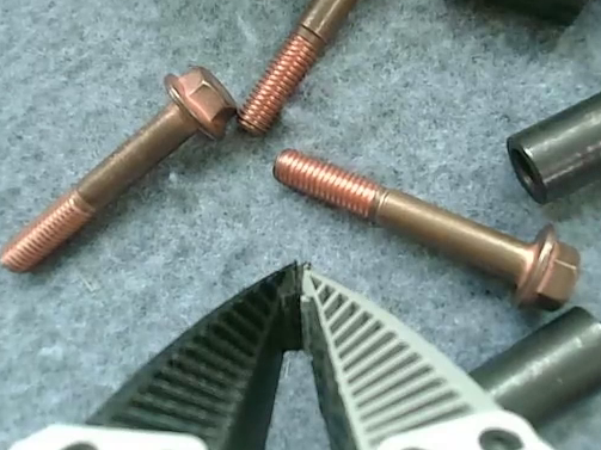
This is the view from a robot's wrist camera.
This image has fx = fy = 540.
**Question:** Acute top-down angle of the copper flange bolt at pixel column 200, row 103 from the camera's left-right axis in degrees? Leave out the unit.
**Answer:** 40

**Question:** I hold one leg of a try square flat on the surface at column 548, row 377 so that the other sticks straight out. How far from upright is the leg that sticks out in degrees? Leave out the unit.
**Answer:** 9

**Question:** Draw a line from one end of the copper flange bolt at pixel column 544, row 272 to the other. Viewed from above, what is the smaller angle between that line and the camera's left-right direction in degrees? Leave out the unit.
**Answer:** 19

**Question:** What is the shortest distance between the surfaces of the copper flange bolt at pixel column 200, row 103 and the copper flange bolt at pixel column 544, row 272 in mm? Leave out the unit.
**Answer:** 15

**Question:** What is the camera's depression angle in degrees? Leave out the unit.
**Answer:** 78

